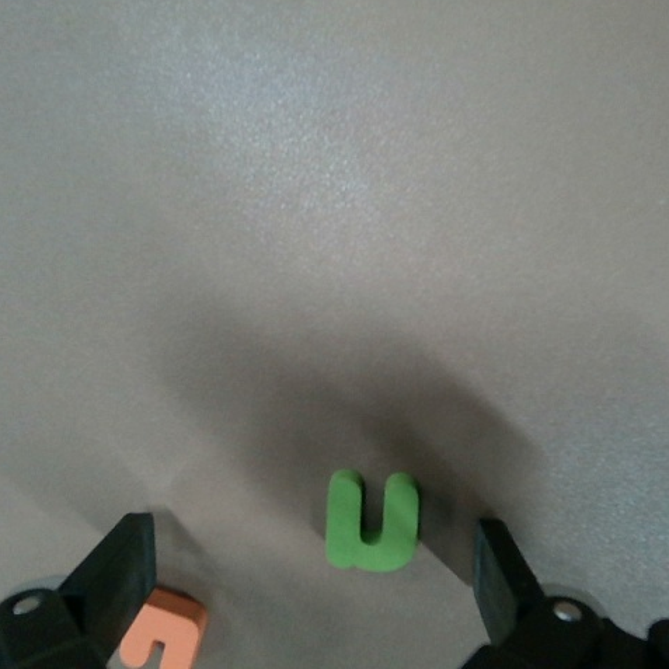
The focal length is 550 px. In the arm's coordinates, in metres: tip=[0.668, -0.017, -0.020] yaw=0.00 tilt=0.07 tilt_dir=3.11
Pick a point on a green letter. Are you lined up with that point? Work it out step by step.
Green letter: pixel (373, 556)
Going straight down, the gripper lands at: (315, 543)
Offset right in the picture ≈ 0.018 m
Offset up in the picture ≈ 0.008 m, ignoring height (the point only appears below the landing spot because of the viewpoint)
Picture right, in the arm's axes = (cos(yaw), sin(yaw)) = (cos(0.00), sin(0.00)) = (1.000, 0.000)
Picture up, in the arm's axes = (-sin(yaw), cos(yaw)) = (0.000, 1.000)
Move = offset right × picture right + offset up × picture up = 0.018 × (1.000, 0.000) + 0.008 × (0.000, 1.000) = (0.018, 0.008) m
Goal = tip + move = (0.668, -0.017) + (0.018, 0.008) = (0.686, -0.009) m
Length of the move = √(0.018² + 0.008²) = 0.01970 m
Lined up (within 0.02 m)? 0.01970 < 0.02, so yes
